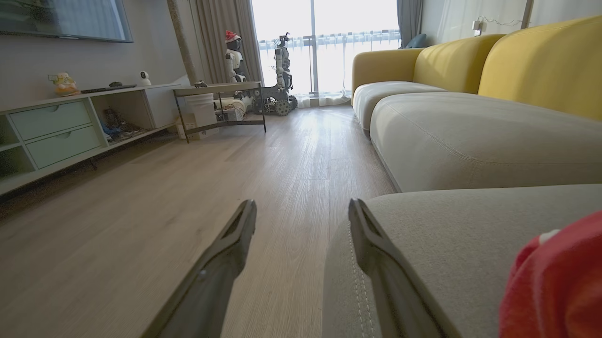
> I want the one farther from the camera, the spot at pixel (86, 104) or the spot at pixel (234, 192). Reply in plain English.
It would be the spot at pixel (86, 104).
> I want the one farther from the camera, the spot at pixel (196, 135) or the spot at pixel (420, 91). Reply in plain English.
It would be the spot at pixel (196, 135).
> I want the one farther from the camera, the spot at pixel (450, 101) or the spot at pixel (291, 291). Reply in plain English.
It would be the spot at pixel (450, 101).
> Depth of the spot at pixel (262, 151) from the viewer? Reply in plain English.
Estimated at 1.75 metres.
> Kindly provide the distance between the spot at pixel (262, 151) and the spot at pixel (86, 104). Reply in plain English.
Close to 1.13 metres.
